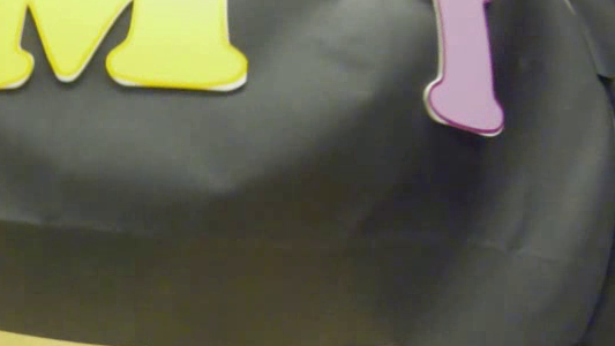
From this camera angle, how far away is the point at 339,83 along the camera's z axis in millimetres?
403

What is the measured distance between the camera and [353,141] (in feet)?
1.337

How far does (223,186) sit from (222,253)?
8.3cm

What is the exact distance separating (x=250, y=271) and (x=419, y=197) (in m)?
0.228

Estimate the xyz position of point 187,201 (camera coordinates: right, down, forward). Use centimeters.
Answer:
(-12.0, 3.2, 35.7)

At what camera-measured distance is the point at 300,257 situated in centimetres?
41.1

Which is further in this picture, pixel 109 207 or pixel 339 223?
pixel 339 223

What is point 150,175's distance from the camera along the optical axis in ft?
1.130

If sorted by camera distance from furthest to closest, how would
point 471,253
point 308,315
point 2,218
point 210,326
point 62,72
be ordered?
1. point 471,253
2. point 308,315
3. point 210,326
4. point 62,72
5. point 2,218

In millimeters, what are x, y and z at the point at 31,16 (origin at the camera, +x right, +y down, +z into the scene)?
(-291, -237, 319)

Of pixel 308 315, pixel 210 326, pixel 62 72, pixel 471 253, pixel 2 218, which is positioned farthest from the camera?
pixel 471 253

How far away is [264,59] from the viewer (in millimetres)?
389

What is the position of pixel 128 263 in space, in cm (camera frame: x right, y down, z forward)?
(-18.6, 10.8, 34.6)

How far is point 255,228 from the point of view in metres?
0.386

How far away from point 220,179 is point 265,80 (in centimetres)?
13.1

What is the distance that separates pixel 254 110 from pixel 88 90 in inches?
6.93

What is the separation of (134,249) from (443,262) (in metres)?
0.398

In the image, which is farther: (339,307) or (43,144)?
(339,307)

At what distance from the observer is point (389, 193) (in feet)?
1.413

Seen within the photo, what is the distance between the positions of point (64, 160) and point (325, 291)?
0.345 meters

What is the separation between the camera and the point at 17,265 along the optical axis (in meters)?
0.301

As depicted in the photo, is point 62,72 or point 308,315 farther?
point 308,315

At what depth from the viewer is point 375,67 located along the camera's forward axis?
16.30 inches
